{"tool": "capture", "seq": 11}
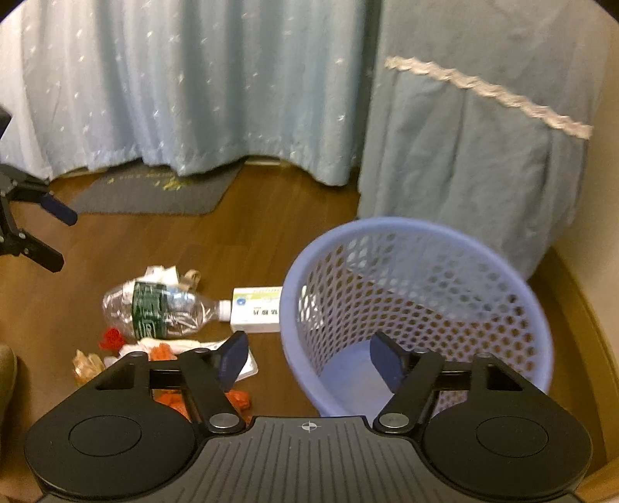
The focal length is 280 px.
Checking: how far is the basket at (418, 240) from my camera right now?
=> Roughly 293 mm from the viewpoint.
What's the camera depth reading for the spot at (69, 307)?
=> 461 mm, roughly.
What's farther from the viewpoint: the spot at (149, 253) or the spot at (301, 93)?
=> The spot at (301, 93).
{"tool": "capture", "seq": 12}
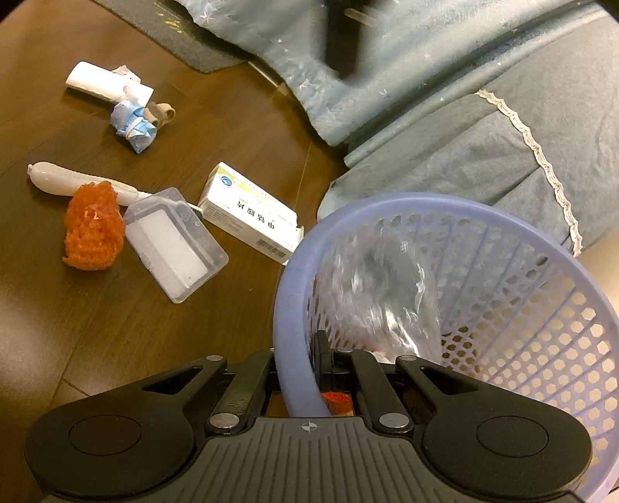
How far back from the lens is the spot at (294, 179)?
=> Maybe 443 mm.
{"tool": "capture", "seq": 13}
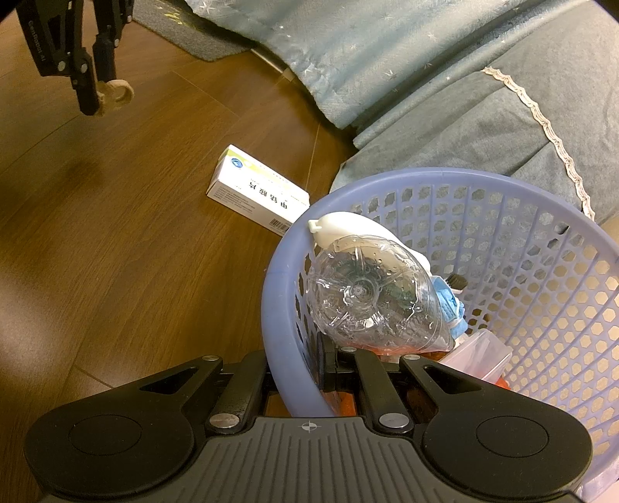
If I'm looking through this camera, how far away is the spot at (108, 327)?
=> Roughly 150 mm from the viewpoint.
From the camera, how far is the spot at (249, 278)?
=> Roughly 254 mm.
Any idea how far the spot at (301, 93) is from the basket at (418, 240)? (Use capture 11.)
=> Close to 576 mm.
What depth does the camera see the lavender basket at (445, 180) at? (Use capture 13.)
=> 181 mm, roughly.
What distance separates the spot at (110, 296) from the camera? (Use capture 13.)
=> About 160 mm from the camera.
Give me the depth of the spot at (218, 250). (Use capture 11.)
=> Close to 570 mm.
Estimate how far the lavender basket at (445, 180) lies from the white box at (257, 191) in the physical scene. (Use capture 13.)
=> About 182 mm.
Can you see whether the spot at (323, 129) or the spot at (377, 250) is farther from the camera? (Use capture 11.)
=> The spot at (323, 129) sits farther back.
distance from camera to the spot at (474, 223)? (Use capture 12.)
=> Depth: 193 mm.
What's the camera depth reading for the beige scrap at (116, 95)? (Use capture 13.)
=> It's roughly 156 mm from the lens.
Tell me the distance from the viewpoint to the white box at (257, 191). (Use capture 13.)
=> I'd say 287 mm.
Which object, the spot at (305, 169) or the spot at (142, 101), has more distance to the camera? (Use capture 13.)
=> The more distant is the spot at (305, 169).
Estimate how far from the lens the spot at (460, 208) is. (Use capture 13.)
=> That's 190 mm.
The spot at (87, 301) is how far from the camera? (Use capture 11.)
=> 472 mm.
